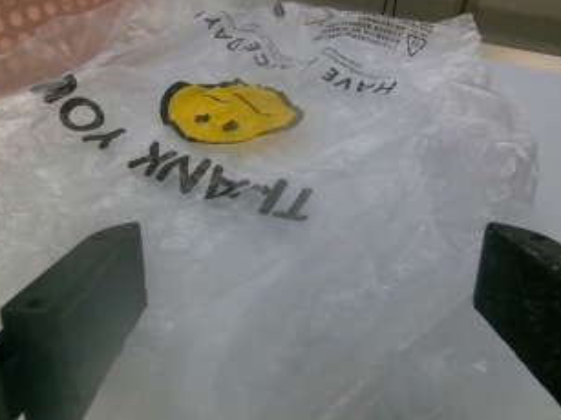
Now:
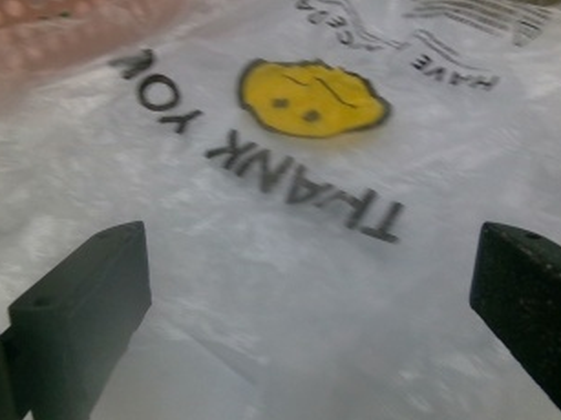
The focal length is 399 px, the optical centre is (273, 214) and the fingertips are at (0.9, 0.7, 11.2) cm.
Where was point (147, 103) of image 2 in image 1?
[70, 124]
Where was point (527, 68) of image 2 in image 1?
[420, 73]
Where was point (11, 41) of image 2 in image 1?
out of view
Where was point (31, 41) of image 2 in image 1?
out of view
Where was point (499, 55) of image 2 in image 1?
[396, 65]
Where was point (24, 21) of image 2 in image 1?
out of view
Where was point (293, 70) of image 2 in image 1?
[214, 90]
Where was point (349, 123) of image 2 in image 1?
[264, 128]
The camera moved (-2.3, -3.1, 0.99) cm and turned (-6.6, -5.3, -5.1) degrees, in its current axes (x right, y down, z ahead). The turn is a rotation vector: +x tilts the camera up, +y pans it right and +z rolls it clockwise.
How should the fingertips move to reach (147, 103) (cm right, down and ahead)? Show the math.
Same point in image 1: (70, 124)
Lens distortion: small
Corrected for the turn = (70, 124) rotated by (6.6, 5.3, 5.1) degrees = (119, 63)
Shift in y = 63 - 103 = -40 px
Pixels from centre = 63 - 214 = -151 px
Depth = (focal length × move down - pixels from centre × move ahead) / shift = (399 × (-3.1) - (-151) × 0.99) / (-40) = (-1236.9 - (-149.49)) / (-40) = -1087.41 / (-40) = 27.2 cm
Right of the camera ≈ -8.7 cm
Down from the camera ≈ -7.7 cm
From the fingertips = (right, down, depth) - fingertips = (-8.7, -7.7, 27.2) - (0.9, 0.7, 11.2) = (-9.6, -8.4, 16.0) cm
Between the fingers? no
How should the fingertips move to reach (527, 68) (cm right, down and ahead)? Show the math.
Same point in image 1: (420, 73)
Lens distortion: small
Corrected for the turn = (420, 73) rotated by (6.6, 5.3, 5.1) degrees = (488, 28)
Shift in y = 28 - 68 = -40 px
Pixels from centre = 28 - 214 = -186 px
Depth = (focal length × move down - pixels from centre × move ahead) / shift = (399 × (-3.1) - (-186) × 0.99) / (-40) = (-1236.9 - (-184.14)) / (-40) = -1052.76 / (-40) = 26.3 cm
Right of the camera ≈ 17.0 cm
Down from the camera ≈ -9.8 cm
From the fingertips = (right, down, depth) - fingertips = (17.0, -9.8, 26.3) - (0.9, 0.7, 11.2) = (16.1, -10.5, 15.1) cm
Between the fingers? no
